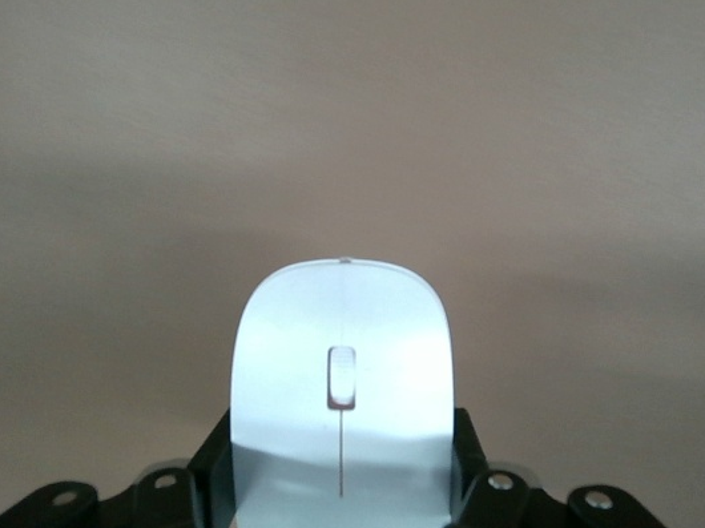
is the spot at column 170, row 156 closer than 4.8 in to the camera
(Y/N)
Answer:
N
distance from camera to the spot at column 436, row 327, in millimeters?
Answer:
Roughly 136 mm.
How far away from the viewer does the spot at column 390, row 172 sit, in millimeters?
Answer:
Maybe 258 mm.
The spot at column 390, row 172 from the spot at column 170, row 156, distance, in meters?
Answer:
roughly 0.115 m
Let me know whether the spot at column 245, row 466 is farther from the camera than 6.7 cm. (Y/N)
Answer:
Y
